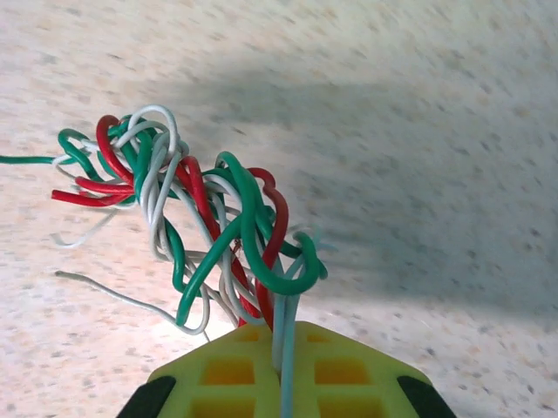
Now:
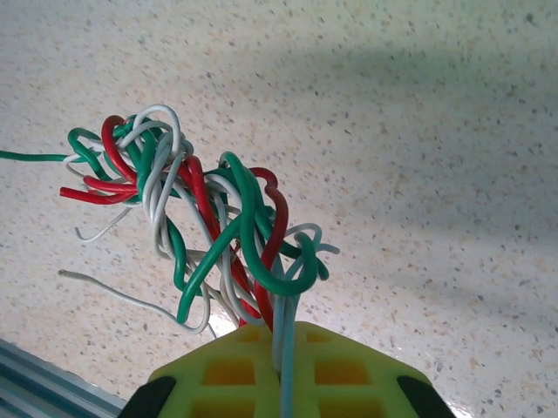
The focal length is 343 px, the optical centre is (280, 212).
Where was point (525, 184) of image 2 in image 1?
[480, 193]
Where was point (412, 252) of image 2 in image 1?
[338, 294]
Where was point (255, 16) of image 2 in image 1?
out of view
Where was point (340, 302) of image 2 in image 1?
hidden
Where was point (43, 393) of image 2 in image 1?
out of view
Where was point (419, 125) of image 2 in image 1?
[334, 117]
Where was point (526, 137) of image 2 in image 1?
[477, 126]
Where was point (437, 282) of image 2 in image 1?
[373, 334]
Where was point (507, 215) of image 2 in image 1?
[459, 238]
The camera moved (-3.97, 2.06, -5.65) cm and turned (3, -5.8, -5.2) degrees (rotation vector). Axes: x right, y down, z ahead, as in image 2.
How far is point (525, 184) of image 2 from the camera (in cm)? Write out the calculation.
Match in image 1: (480, 193)
Lens distortion: small
Without the rotation = (480, 193) rotated by (-3, 5.8, 5.2) degrees = (530, 231)
Shift in y = 231 − 184 = 47 px
Pixels from centre = 231 − 212 = 19 px
Depth = (focal length × move down − pixels from centre × move ahead) ÷ shift = (343 × 2.06 − 19 × (-5.65)) ÷ 47 = (706.58 − (-107.35)) ÷ 47 = 813.93 ÷ 47 = 17.3 cm
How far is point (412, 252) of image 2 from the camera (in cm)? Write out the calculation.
Match in image 1: (338, 294)
Lens distortion: small
Without the rotation = (338, 294) rotated by (-3, 5.8, 5.2) degrees = (367, 322)
Shift in y = 322 − 252 = 70 px
Pixels from centre = 322 − 212 = 110 px
Depth = (focal length × move down − pixels from centre × move ahead) ÷ shift = (343 × 2.06 − 110 × (-5.65)) ÷ 70 = (706.58 − (-621.5)) ÷ 70 = 1328.08 ÷ 70 = 19.0 cm
